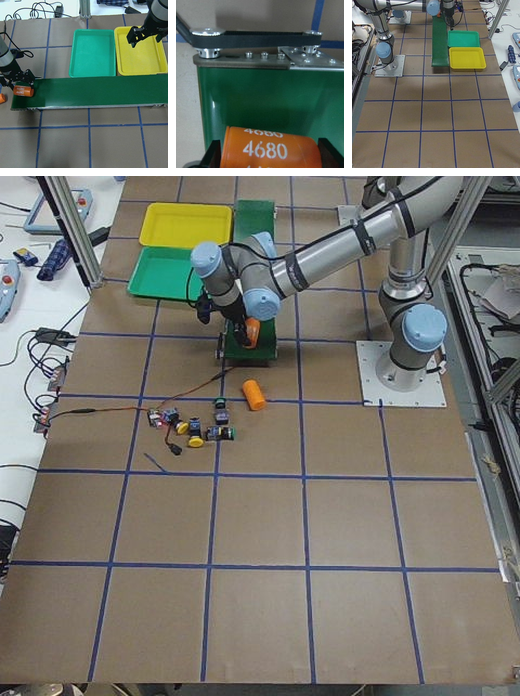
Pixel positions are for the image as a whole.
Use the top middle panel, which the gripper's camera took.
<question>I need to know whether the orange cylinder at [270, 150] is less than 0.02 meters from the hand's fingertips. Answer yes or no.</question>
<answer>No.</answer>
